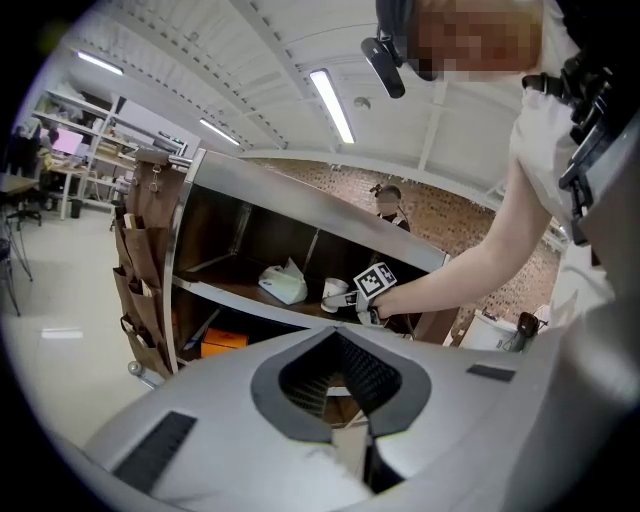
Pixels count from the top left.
Question: Pixel <277, 203> closer than the crumpled white bag located at <283, 285>?
a. Yes b. No
Answer: a

Question: Pixel <338, 237> closer than pixel <399, 141>?
a. Yes b. No
Answer: a

Question: Pixel <231, 197> closer than pixel <354, 360>?
a. No b. Yes
Answer: a

Question: Pixel <300, 320> closer than pixel <304, 121>?
a. No b. Yes
Answer: b

Question: What's the as-the-crow-flies distance from the crumpled white bag located at <283, 285> to pixel <399, 141>?
a. 5.302 m b. 2.508 m
Answer: b

